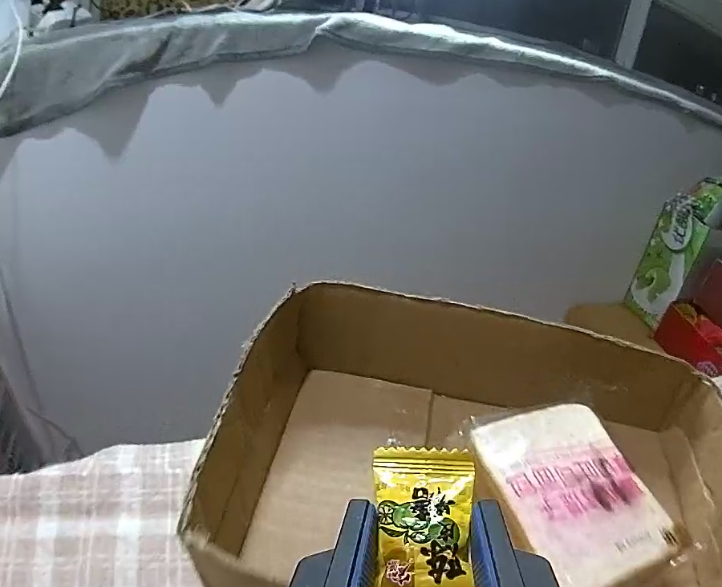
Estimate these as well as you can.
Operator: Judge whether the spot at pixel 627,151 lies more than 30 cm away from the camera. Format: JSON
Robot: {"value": true}
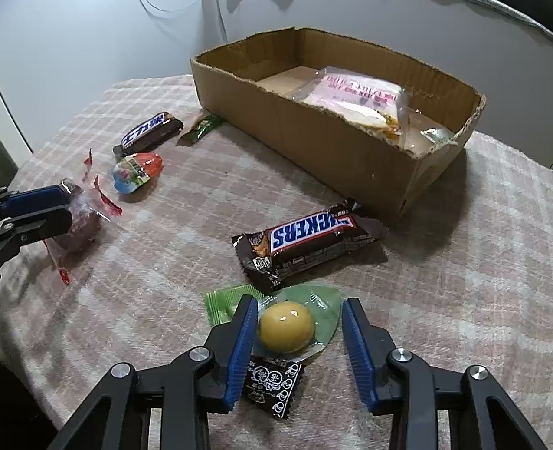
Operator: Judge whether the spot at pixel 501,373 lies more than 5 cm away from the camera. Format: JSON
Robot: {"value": true}
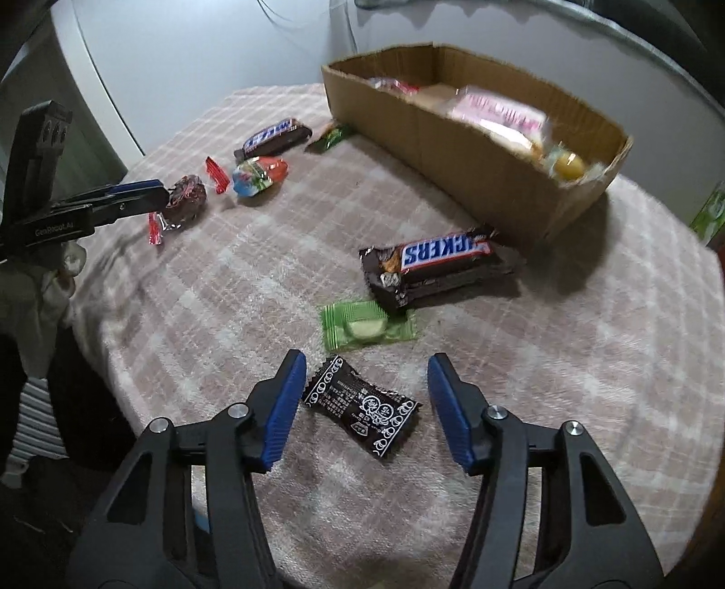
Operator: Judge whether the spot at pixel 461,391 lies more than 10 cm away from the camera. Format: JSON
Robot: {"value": false}
